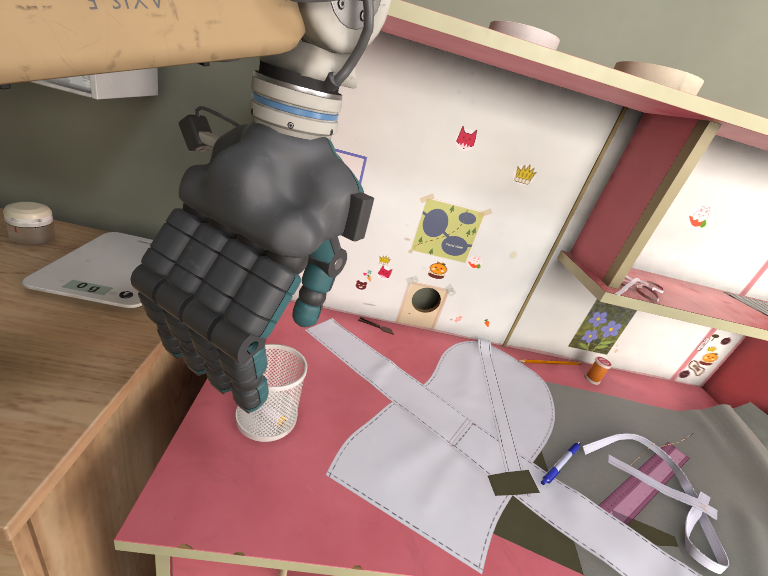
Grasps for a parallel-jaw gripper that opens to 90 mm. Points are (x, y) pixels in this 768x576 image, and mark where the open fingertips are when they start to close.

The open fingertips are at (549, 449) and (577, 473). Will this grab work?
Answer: Yes

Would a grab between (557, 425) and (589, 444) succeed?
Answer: No

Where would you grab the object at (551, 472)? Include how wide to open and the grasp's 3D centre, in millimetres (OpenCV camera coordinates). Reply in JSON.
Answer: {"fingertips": [[551, 455], [570, 471]], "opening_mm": 32, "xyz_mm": [274, 272, 583]}

